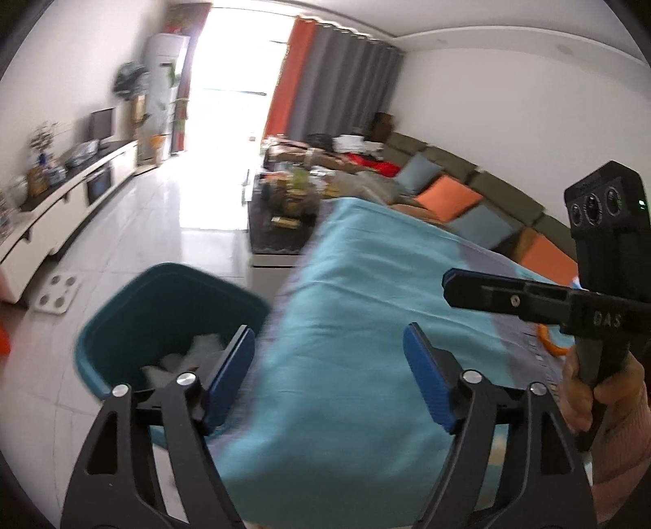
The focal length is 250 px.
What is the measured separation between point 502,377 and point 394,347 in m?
0.120

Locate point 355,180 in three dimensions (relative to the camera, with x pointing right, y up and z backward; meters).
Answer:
(0.107, 0.365, -1.082)

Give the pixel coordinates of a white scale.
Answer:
(56, 295)

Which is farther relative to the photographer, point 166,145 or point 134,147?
point 166,145

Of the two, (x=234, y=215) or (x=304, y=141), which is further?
(x=304, y=141)

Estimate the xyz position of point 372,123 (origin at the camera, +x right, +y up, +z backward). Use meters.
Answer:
(0.576, 1.940, -3.101)

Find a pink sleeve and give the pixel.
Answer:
(627, 447)

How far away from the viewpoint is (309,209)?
1.017 m

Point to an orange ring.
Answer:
[551,344]

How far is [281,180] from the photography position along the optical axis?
1017 mm

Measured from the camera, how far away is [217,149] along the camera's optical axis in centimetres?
298.4

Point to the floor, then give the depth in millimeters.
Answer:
(135, 228), 1253 millimeters

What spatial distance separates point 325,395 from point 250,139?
3630 mm

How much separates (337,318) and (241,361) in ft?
0.367

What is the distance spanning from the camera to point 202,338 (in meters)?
0.263

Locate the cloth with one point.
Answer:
[366,324]

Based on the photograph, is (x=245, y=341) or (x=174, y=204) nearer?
(x=245, y=341)

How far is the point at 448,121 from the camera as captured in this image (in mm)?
2145

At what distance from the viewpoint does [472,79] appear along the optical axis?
5.768ft

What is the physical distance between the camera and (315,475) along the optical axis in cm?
9.3

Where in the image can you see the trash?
(205, 347)

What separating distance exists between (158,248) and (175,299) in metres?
1.250

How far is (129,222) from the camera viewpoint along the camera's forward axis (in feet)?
4.192
